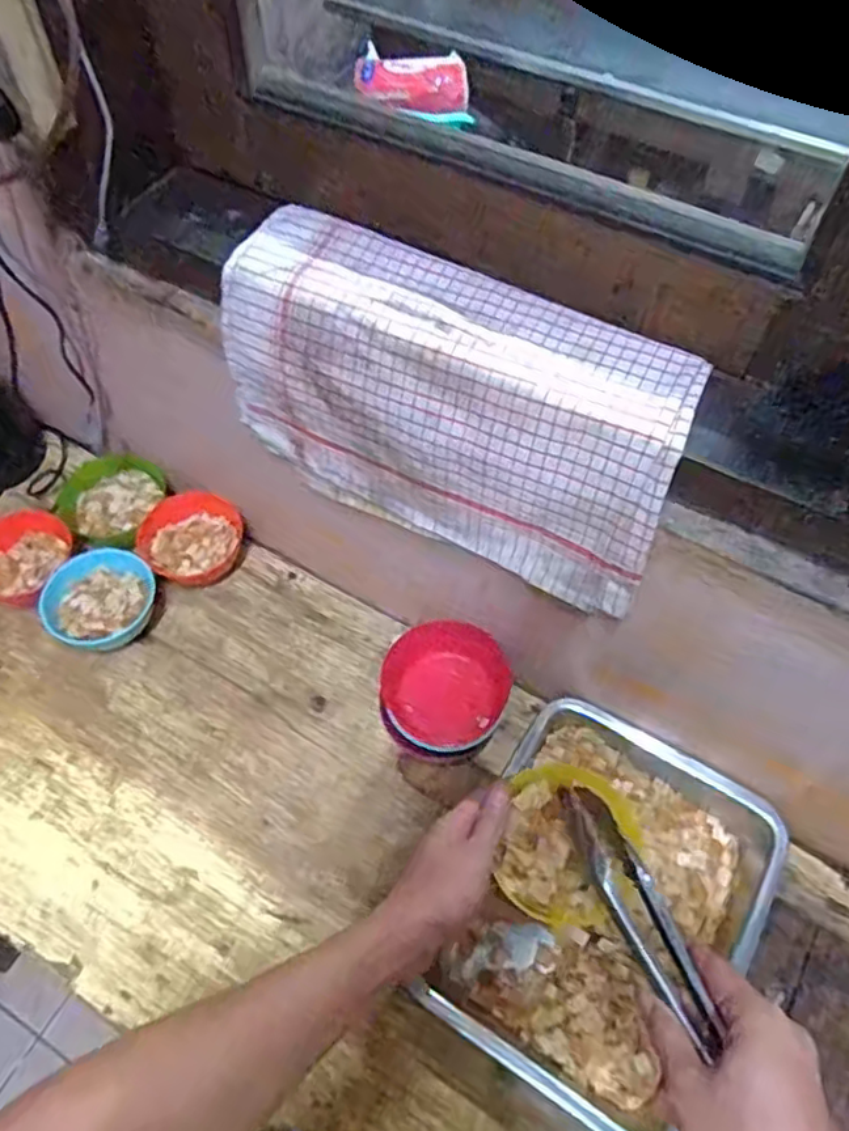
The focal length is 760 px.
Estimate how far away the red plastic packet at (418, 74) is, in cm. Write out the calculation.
Edge pixels: (354, 71), (469, 87)
Physical size ≈ 21.1 cm
Apparent size = √((469 - 354)² + (87 - 71)²) = 116 px
Distance from the camera = focal length · physical size / apparent size = 760 · 21.1 / 116 = 138.2 cm
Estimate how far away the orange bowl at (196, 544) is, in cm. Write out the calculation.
Edge pixels: (135, 537), (244, 537)
Physical size ≈ 12.3 cm
Apparent size = 244 - 135 = 109 px
Distance from the camera = focal length · physical size / apparent size = 760 · 12.3 / 109 = 85.8 cm
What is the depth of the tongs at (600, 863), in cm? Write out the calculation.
Edge pixels: (565, 787), (720, 1059)
Physical size ≈ 20.5 cm
Apparent size = √((720 - 565)² + (1059 - 787)²) = 313 px
Distance from the camera = focal length · physical size / apparent size = 760 · 20.5 / 313 = 49.8 cm
